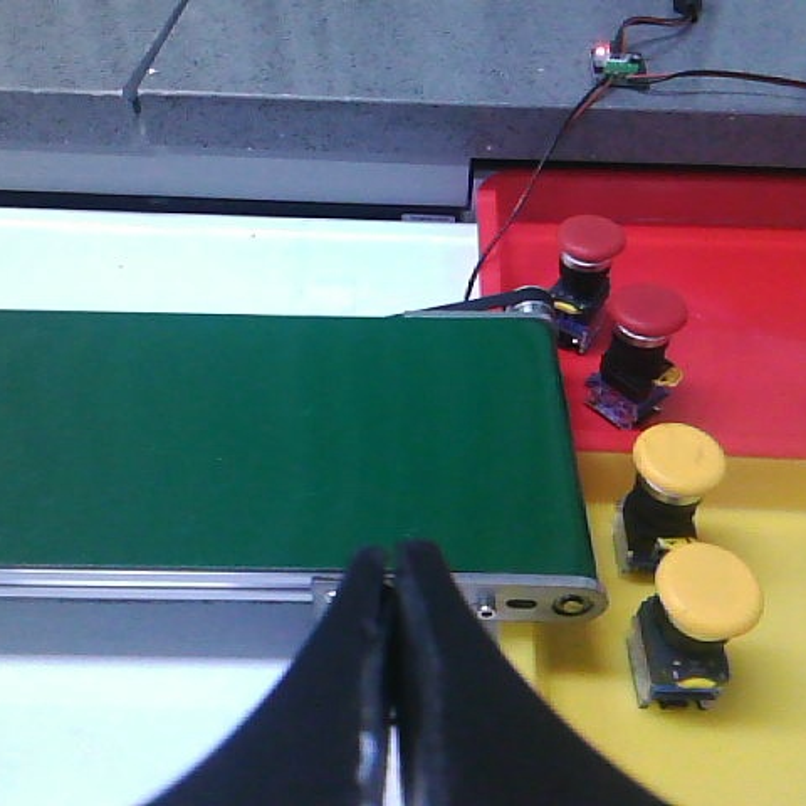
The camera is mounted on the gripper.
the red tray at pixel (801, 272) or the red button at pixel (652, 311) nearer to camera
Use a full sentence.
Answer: Of the red tray at pixel (801, 272) and the red button at pixel (652, 311), the camera is closer to the red button.
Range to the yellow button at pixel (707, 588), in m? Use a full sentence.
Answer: From the viewpoint of this photo, the yellow button at pixel (707, 588) is 0.30 m away.
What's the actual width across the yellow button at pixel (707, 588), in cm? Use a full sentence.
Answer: The width of the yellow button at pixel (707, 588) is 4 cm.
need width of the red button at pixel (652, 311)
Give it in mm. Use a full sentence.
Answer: The real width of the red button at pixel (652, 311) is roughly 38 mm.
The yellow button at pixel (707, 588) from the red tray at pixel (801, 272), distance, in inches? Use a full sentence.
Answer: Going straight from the yellow button at pixel (707, 588) to the red tray at pixel (801, 272) covers 13 in.
